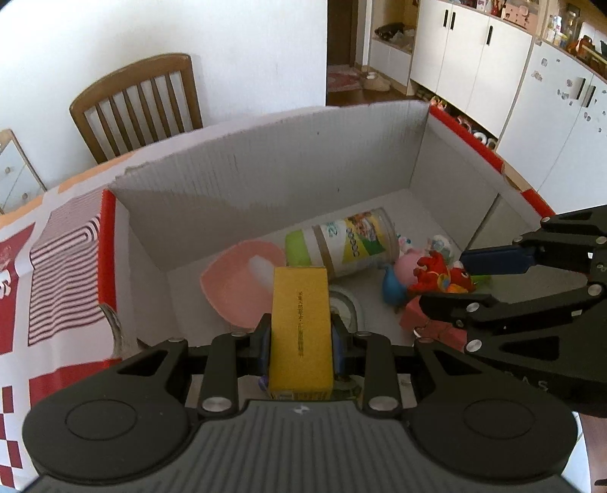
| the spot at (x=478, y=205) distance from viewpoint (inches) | 8.1 |
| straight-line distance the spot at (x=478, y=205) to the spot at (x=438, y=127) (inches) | 3.0 |
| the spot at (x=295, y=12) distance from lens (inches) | 29.3 |
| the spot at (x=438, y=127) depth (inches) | 8.4 |
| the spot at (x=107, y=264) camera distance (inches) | 4.9 |
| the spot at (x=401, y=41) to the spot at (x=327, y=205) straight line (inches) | 100.7 |
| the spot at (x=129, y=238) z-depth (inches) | 6.5 |
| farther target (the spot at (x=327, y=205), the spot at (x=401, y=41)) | spot at (x=401, y=41) |
